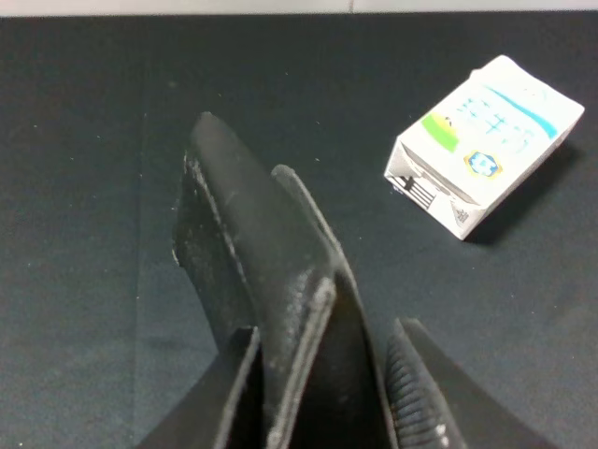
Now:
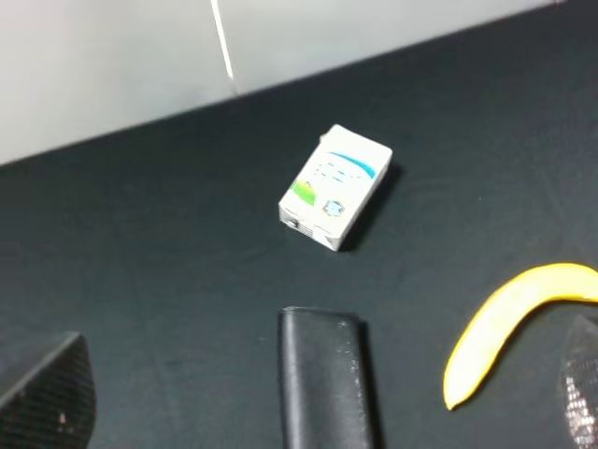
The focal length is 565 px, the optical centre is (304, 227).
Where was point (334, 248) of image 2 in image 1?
[461, 233]
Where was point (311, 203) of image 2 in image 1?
[449, 148]
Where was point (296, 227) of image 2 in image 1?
[407, 189]
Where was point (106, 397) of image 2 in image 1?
[41, 371]
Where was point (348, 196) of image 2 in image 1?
[509, 155]
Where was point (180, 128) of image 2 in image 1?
[265, 31]
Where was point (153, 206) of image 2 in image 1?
[200, 115]
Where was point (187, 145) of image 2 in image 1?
[268, 52]
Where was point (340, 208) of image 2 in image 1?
[494, 166]
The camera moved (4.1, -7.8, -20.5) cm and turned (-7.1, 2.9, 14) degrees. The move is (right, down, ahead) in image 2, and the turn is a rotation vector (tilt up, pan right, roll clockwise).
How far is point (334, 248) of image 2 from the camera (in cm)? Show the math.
In image 1: (461, 233)
Lens distortion: small
Corrected for the turn = (461, 233) rotated by (7.1, -2.9, -14) degrees = (421, 129)
Disparity in y = 129 - 248 = -119 px
Pixels from centre = 129 - 227 = -98 px
Depth = (focal length * move down - pixels from centre * move ahead) / disparity = (565 * (-7.8) - (-98) * (-20.5)) / (-119) = (-4407 - 2009) / (-119) = -6416 / (-119) = 53.9 cm
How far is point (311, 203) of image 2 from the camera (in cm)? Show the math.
In image 1: (449, 148)
Lens distortion: small
Corrected for the turn = (449, 148) rotated by (7.1, -2.9, -14) degrees = (391, 47)
Disparity in y = 47 - 203 = -156 px
Pixels from centre = 47 - 227 = -180 px
Depth = (focal length * move down - pixels from centre * move ahead) / disparity = (565 * (-7.8) - (-180) * (-20.5)) / (-156) = (-4407 - 3690) / (-156) = -8097 / (-156) = 51.9 cm
